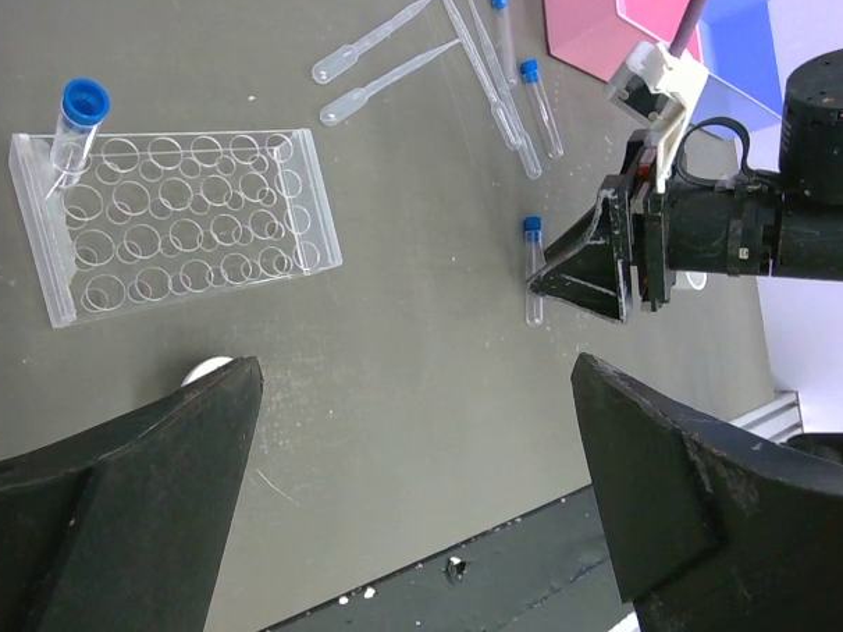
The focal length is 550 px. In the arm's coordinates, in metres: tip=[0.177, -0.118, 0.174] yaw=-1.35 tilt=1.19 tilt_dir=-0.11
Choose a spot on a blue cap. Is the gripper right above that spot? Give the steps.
Blue cap: pixel (86, 99)
Going straight down, the gripper lands at: (217, 386)
Offset right in the picture ≈ -0.079 m
Offset up in the picture ≈ 0.090 m
Picture right, in the arm's axes = (cos(yaw), sin(yaw)) = (cos(-1.35), sin(-1.35)) = (0.219, -0.976)
Picture up, in the arm's axes = (-sin(yaw), cos(yaw)) = (0.976, 0.219)
Move = offset right × picture right + offset up × picture up = -0.079 × (0.219, -0.976) + 0.090 × (0.976, 0.219) = (0.071, 0.097) m
Target = tip + move = (0.177, -0.118) + (0.071, 0.097) = (0.248, -0.021) m
Distance to move = √(0.071² + 0.097²) = 0.120 m
Lined up (within 0.02 m)? 0.120 ≥ 0.02, so no
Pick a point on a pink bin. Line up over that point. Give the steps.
Pink bin: pixel (603, 6)
Going straight down, the gripper lands at: (217, 386)
Offset right in the picture ≈ 0.270 m
Offset up in the picture ≈ 0.313 m
Picture right, in the arm's axes = (cos(yaw), sin(yaw)) = (cos(-1.35), sin(-1.35)) = (0.219, -0.976)
Picture up, in the arm's axes = (-sin(yaw), cos(yaw)) = (0.976, 0.219)
Move = offset right × picture right + offset up × picture up = 0.270 × (0.219, -0.976) + 0.313 × (0.976, 0.219) = (0.365, -0.195) m
Target = tip + move = (0.177, -0.118) + (0.365, -0.195) = (0.542, -0.313) m
Distance to move = √(0.365² + (-0.195)²) = 0.414 m
Already lined up (within 0.02 m)? 0.414 ≥ 0.02, so no
